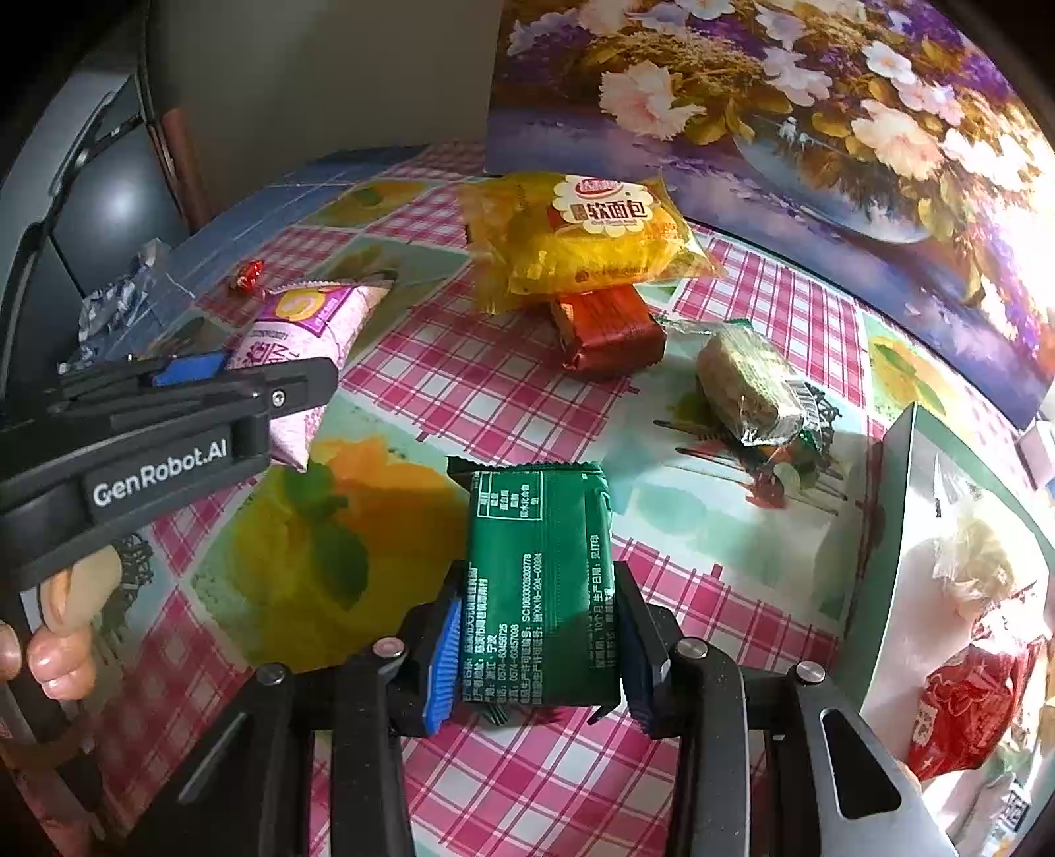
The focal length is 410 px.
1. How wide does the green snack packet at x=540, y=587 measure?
4.0 cm.
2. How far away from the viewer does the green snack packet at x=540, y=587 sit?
10.5 cm.
